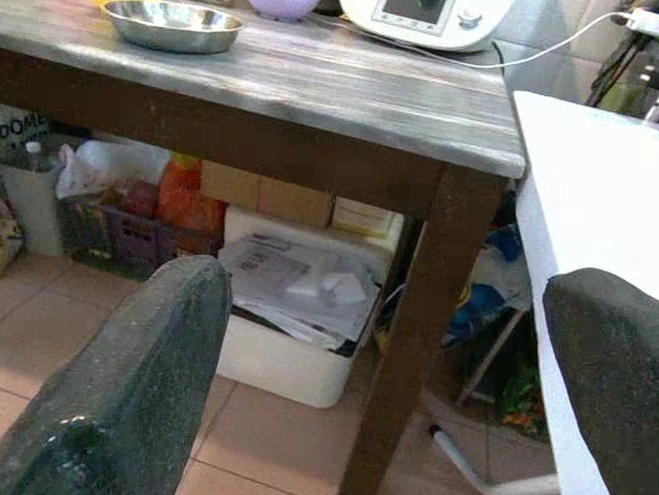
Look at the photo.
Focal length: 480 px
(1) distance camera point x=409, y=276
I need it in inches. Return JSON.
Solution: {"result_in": 21.7}
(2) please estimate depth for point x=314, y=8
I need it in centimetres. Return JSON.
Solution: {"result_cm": 83.4}
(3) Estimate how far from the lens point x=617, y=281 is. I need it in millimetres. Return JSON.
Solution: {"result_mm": 86}
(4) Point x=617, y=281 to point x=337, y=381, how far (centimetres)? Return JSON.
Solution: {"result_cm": 92.1}
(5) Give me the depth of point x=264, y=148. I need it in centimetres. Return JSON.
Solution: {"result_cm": 50.9}
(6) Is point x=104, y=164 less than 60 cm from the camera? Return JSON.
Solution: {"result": false}
